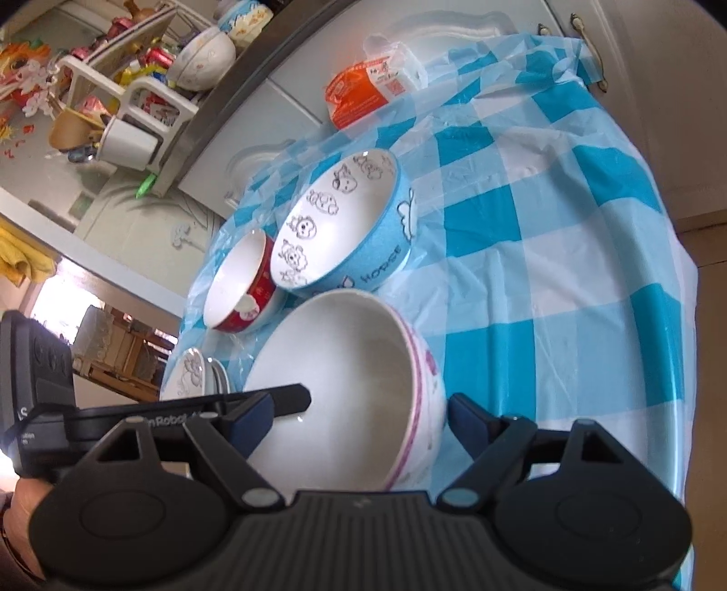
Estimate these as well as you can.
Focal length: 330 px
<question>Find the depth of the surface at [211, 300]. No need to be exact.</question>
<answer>0.35 metres</answer>
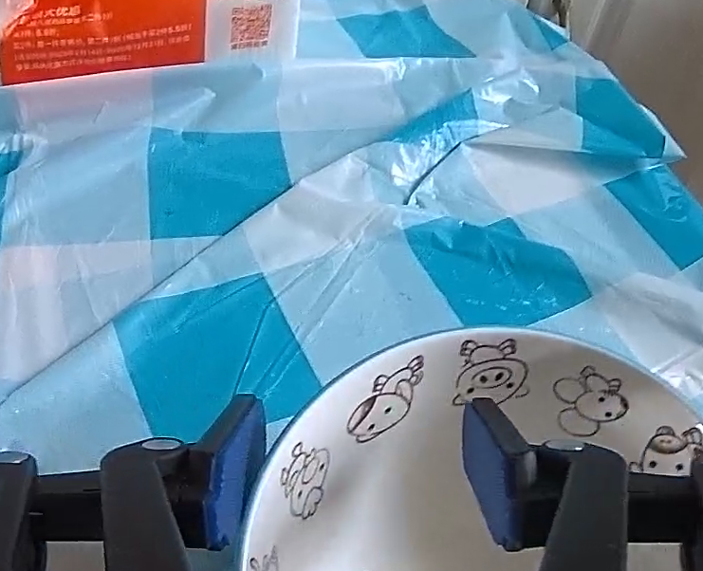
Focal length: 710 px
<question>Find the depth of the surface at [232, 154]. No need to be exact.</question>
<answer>0.27 metres</answer>
